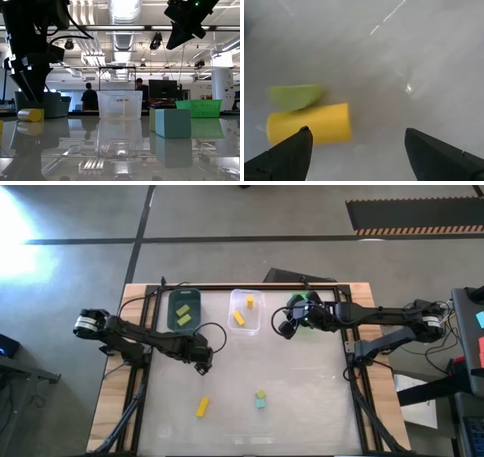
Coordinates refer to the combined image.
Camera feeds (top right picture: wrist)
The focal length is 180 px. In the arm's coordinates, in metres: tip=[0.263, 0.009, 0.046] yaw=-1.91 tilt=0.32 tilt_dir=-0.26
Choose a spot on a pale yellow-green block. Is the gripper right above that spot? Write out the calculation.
Pale yellow-green block: pixel (295, 96)
Where the gripper would land: (356, 123)
Error right in the picture ≈ -0.048 m
Error up in the picture ≈ 0.024 m
Picture right, in the arm's axes = (cos(yaw), sin(yaw)) = (cos(-1.91), sin(-1.91)) = (-0.333, -0.943)
Picture up, in the arm's axes = (-sin(yaw), cos(yaw)) = (0.943, -0.333)
Move = error right × picture right + error up × picture up = -0.048 × (-0.333, -0.943) + 0.024 × (0.943, -0.333) = (0.039, 0.037) m
Goal = tip + move = (0.263, 0.009) + (0.039, 0.037) = (0.302, 0.046) m
Distance to move = √(0.039² + 0.037²) = 0.054 m
Lined up (within 0.02 m)? 0.054 ≥ 0.02, so no
